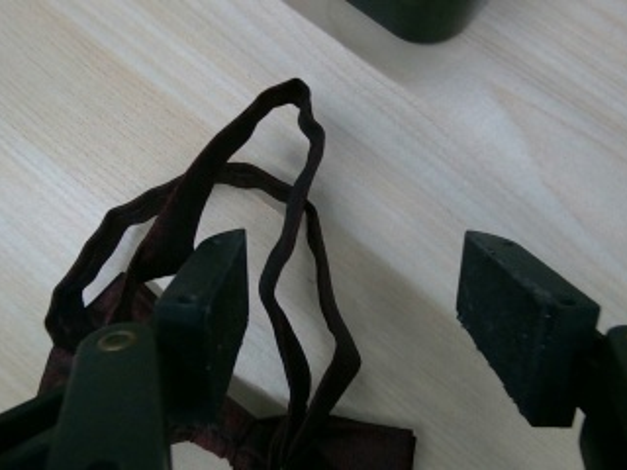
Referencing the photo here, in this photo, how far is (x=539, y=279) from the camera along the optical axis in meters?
0.076

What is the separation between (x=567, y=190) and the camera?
5.58 inches

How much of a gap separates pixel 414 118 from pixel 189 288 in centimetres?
10.7

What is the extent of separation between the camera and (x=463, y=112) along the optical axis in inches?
5.77

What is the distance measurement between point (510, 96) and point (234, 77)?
9.8cm

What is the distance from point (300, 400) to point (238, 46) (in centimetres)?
12.7

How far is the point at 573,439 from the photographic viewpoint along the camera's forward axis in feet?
0.446

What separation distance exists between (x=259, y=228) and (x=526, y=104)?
101 mm

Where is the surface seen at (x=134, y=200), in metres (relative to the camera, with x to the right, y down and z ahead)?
(-0.065, -0.012, 0.154)

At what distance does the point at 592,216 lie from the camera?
0.140 m

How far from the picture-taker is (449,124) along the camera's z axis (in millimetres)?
147

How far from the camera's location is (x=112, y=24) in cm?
16.1

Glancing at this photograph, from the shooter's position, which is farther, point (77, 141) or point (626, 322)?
point (77, 141)

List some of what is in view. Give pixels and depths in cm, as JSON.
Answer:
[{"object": "strap", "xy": [294, 226], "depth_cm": 14.7}]

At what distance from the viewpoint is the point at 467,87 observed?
0.147 m

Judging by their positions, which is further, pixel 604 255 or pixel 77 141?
pixel 77 141

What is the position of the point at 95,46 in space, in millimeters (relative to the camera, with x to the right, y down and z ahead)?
(-83, -72, 161)
